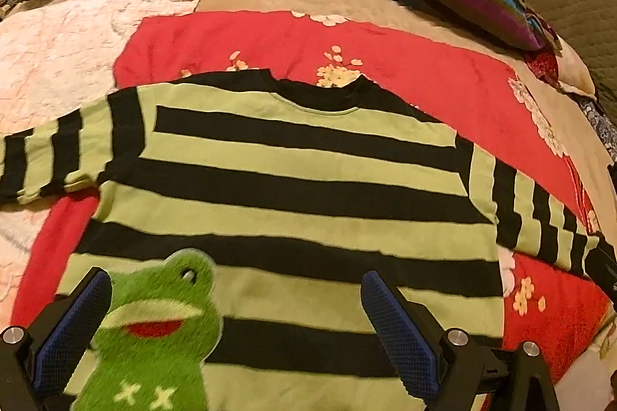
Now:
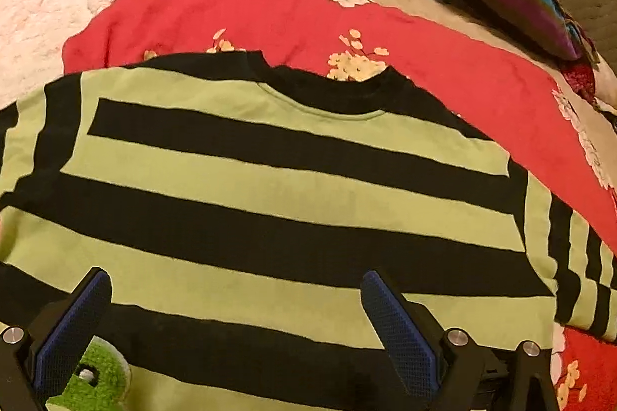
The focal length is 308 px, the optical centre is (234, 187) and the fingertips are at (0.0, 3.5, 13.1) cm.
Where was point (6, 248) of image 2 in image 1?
[106, 211]
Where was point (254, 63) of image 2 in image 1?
[265, 78]
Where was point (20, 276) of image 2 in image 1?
[120, 228]
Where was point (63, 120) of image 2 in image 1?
[127, 121]
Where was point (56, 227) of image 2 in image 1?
[144, 193]
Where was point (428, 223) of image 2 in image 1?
[391, 178]
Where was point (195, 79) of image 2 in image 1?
[224, 90]
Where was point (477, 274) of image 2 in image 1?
[428, 208]
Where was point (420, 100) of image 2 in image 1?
[385, 98]
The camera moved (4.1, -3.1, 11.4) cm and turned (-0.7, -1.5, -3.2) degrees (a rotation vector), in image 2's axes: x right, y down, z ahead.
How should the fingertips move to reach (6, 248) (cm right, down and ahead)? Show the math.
In image 1: (106, 211)
Lens distortion: too large to triangulate
Depth ≈ 16.9 cm
Right of the camera ≈ -15.9 cm
Down from the camera ≈ 4.3 cm
Offset = (right, down, depth) − fingertips = (-15.9, 4.3, 16.9) − (0.0, 3.5, 13.1) = (-15.9, 0.8, 3.8) cm
Would closing now pinch that exact spot? no
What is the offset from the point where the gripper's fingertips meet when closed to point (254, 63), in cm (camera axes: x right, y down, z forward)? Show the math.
In image 1: (265, 78)
Lens distortion: small
Corrected for the turn = (265, 78) rotated by (0.7, 1.5, 3.2) degrees = (280, 76)
Parallax in x = 280 − 254 = 26 px
Pixels from centre = 280 − 234 = 46 px
Depth = (focal length × move right − pixels from centre × move ahead) ÷ parallax = (308 × 4.1 − 46 × 11.4) ÷ 26 = (1262.8 − 524.4) ÷ 26 = 738.4 ÷ 26 = 28.4 cm
Right of the camera ≈ 2.0 cm
Down from the camera ≈ -12.1 cm
Offset = (right, down, depth) − fingertips = (2.0, -12.1, 28.4) − (0.0, 3.5, 13.1) = (2.0, -15.6, 15.3) cm
Would closing now pinch that exact spot? no
